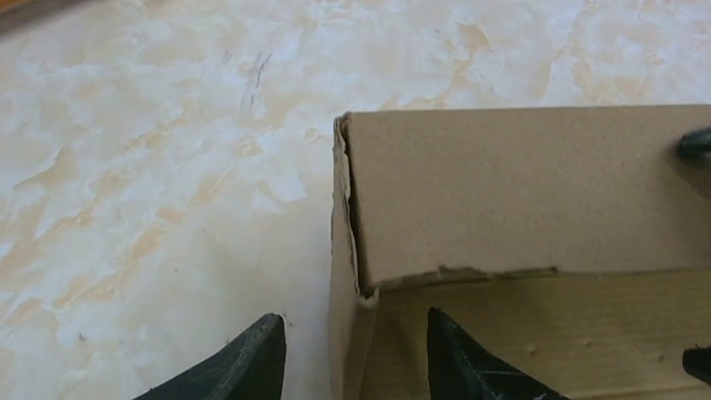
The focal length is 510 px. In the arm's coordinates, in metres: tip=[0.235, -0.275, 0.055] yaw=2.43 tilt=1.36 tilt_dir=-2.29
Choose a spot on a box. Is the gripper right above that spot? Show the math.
Box: at (592, 254)
Spot straight below the gripper: (353, 326)
Gap right in the image ≈ 0.047 m
Gap up in the image ≈ -0.002 m
Image right, in the arm's axes = (cos(yaw), sin(yaw)) = (cos(2.43), sin(2.43)) = (-0.757, 0.653)
Image up, in the arm's axes = (-sin(yaw), cos(yaw)) = (-0.653, -0.757)
Move = gap right × image right + gap up × image up = 0.047 × (-0.757, 0.653) + (-0.002) × (-0.653, -0.757) = (-0.034, 0.032) m
Target = tip + move = (0.235, -0.275) + (-0.034, 0.032) = (0.201, -0.243) m
Distance to move = √((-0.034)² + 0.032²) = 0.047 m
Lined up (within 0.02 m)? 0.047 ≥ 0.02, so no
